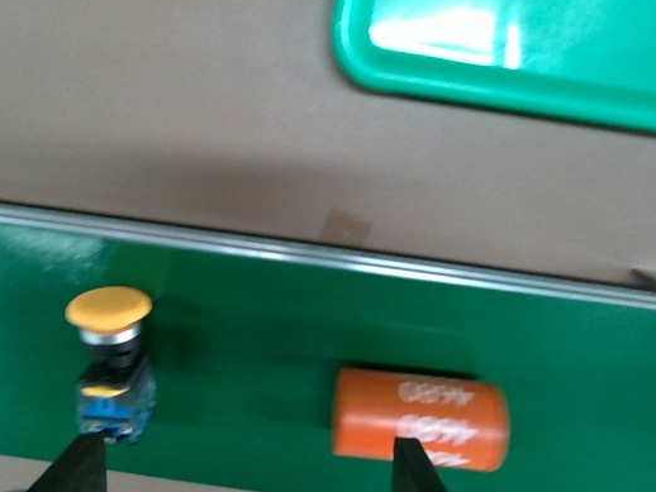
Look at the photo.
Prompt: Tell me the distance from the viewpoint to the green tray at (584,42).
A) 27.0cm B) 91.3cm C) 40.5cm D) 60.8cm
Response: A

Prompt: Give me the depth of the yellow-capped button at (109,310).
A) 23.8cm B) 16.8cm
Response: A

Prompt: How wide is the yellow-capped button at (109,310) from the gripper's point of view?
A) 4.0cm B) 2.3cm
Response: A

